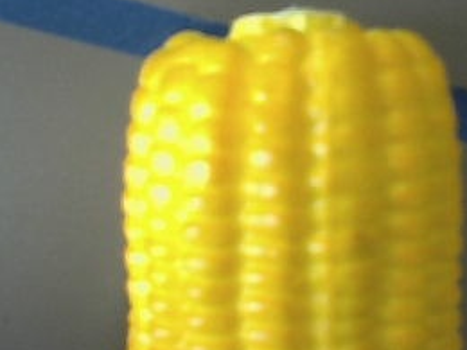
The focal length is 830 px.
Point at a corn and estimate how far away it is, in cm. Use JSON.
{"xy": [297, 275], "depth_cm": 11.4}
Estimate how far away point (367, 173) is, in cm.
11.5
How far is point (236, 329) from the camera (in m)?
0.116
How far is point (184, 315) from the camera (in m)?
0.118
